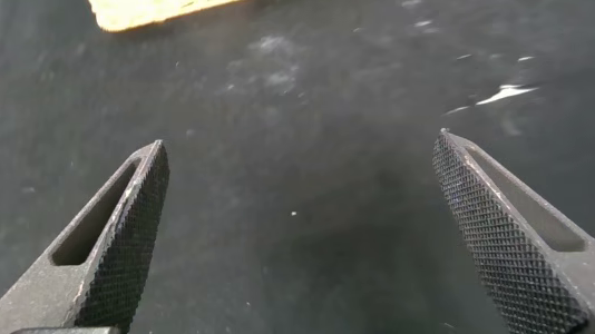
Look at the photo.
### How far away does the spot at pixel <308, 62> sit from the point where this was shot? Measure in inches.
14.6 in

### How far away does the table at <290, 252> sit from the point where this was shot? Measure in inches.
10.7 in

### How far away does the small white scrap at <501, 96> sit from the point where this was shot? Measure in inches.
13.5 in

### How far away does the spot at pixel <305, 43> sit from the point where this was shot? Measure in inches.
15.1 in

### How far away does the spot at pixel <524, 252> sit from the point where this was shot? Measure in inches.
3.3 in

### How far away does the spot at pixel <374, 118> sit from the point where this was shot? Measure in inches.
13.1 in

